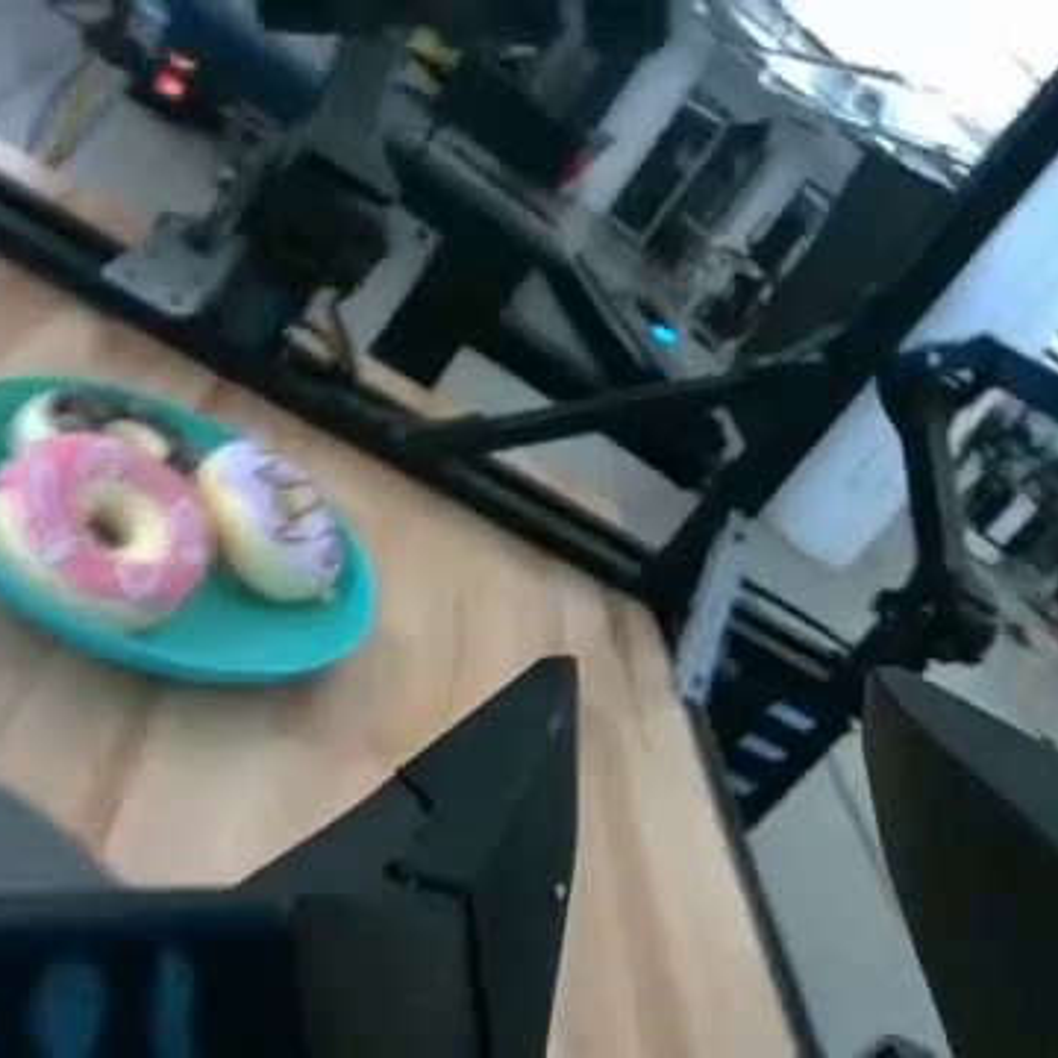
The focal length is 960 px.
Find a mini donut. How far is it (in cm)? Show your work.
Position in the image: (69, 409)
Opposite edges: (17, 414), (180, 434)
Size in pixels = √((180 − 17)² + (434 − 414)²) = 164 px
Actual size ≈ 7.1 cm
Depth = focal length × actual size / size in pixels = 960 × 7.1 / 164 = 41.6 cm
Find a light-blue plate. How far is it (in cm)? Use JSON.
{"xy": [239, 636], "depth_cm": 40.7}
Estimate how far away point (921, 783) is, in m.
0.091
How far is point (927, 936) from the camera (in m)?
0.090
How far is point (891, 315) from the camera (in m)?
0.620
